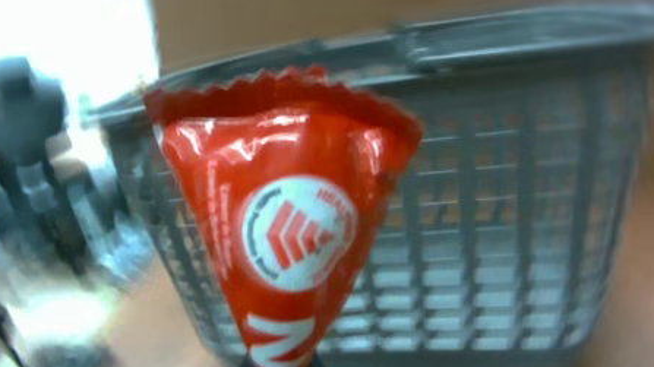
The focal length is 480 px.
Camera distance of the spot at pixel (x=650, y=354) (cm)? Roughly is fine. 39 cm.
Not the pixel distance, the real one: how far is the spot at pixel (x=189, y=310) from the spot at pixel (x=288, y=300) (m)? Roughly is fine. 0.37 m.
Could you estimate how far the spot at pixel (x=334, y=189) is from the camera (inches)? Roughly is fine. 3 in.
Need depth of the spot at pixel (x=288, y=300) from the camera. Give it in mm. 67 mm.
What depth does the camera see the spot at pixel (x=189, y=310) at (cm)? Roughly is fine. 40 cm.
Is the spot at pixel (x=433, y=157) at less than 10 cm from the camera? No.
